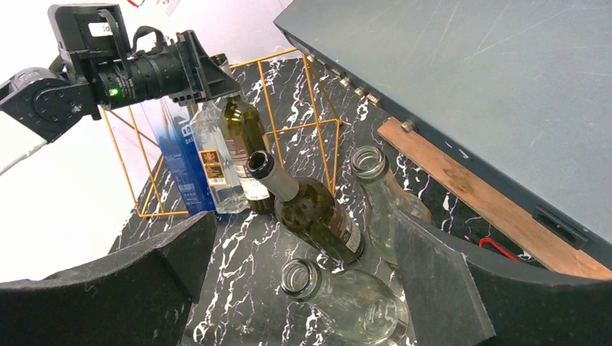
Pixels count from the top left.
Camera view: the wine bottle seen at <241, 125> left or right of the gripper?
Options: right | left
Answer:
left
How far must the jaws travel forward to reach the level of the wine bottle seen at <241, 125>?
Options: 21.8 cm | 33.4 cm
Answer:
33.4 cm
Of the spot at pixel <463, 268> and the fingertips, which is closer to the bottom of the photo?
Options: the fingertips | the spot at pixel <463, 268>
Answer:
the spot at pixel <463, 268>
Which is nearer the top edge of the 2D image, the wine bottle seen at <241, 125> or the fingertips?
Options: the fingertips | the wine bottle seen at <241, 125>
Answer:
the wine bottle seen at <241, 125>
